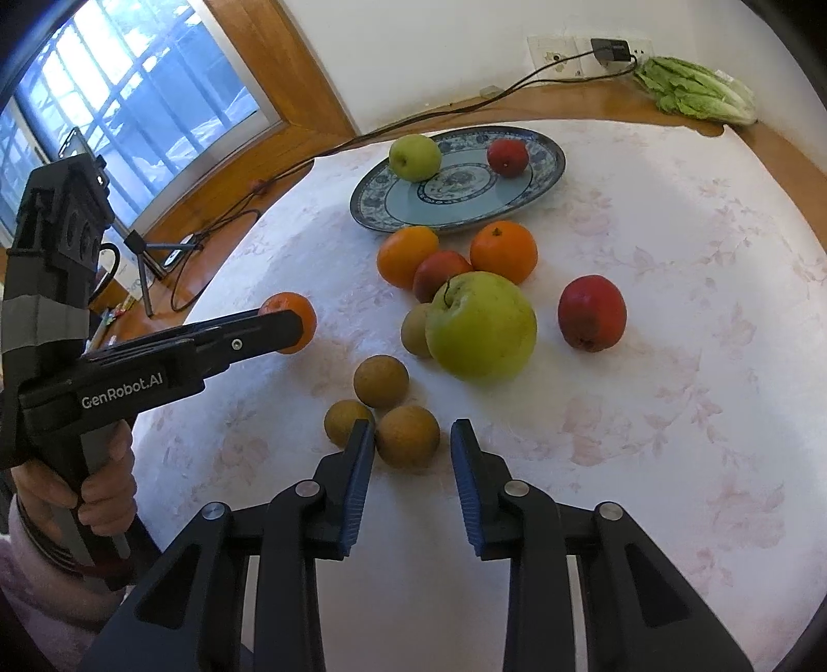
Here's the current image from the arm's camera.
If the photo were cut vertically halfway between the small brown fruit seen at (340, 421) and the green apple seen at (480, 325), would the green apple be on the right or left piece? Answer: right
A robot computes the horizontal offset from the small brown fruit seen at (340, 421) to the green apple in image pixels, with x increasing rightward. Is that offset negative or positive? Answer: positive
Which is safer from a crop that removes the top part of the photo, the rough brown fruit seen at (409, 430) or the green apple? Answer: the rough brown fruit
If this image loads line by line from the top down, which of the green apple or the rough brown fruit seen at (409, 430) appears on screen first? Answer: the green apple
